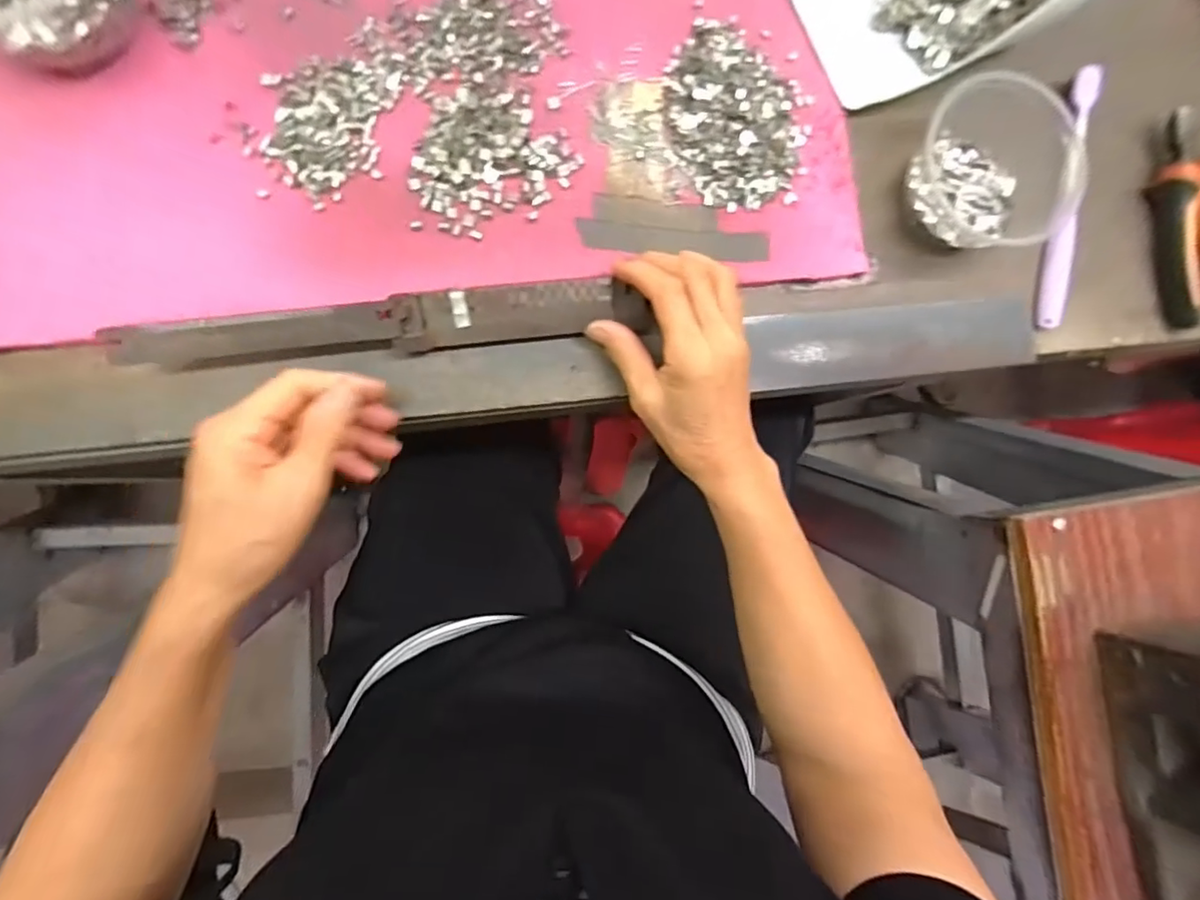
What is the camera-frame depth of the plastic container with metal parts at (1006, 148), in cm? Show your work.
Edge pixels: (905, 169), (1087, 168)
Real size across the line of sight ≈ 12.0 cm
Size in pixels = √((1087 - 905)² + (169 - 168)²) = 182 px
Focal length ≈ 570 px
Depth = focal length × real size / size in pixels = 570 × 12.0 / 182 = 37.6 cm
